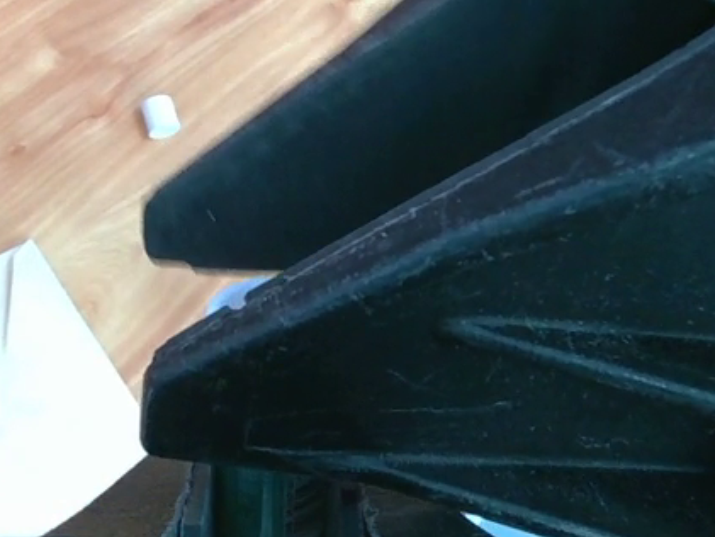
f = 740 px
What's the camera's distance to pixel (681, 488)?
~97 millimeters

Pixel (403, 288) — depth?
~70 millimeters

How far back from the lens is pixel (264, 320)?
~76 millimeters

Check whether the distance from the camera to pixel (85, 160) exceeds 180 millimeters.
Yes

